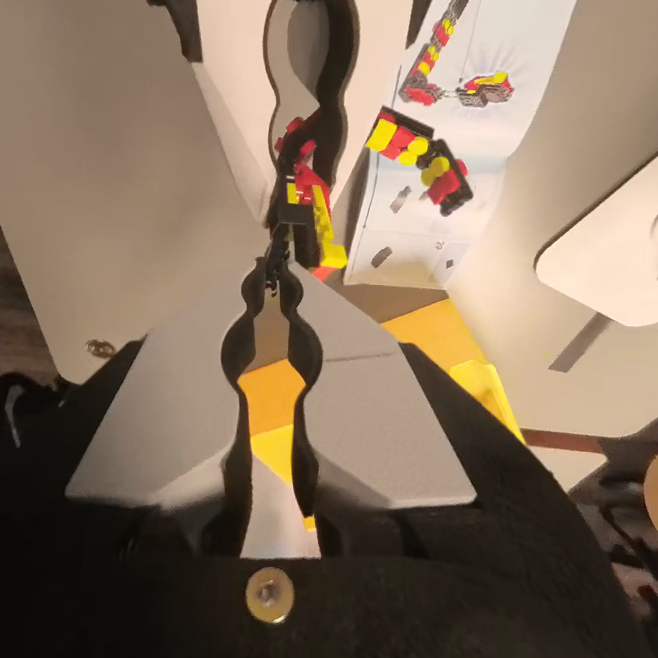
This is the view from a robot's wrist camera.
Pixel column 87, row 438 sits 0.070 metres from the camera.
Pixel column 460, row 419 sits 0.083 metres from the camera.
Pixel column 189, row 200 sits 0.339 metres from the camera.
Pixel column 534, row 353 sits 0.505 metres from the camera.
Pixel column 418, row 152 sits 0.182 metres from the camera.
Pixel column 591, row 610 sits 0.060 metres from the camera.
